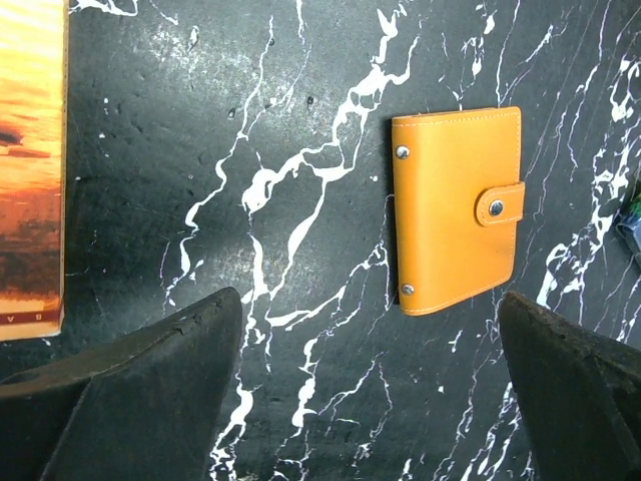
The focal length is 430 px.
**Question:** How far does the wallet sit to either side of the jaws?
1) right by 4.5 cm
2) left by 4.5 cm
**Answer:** 1) right by 4.5 cm

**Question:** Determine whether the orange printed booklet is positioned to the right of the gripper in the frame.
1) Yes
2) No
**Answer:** 2) No

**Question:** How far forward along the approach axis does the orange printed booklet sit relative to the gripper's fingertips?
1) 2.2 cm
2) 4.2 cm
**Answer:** 2) 4.2 cm

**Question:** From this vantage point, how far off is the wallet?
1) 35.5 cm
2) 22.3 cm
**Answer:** 2) 22.3 cm

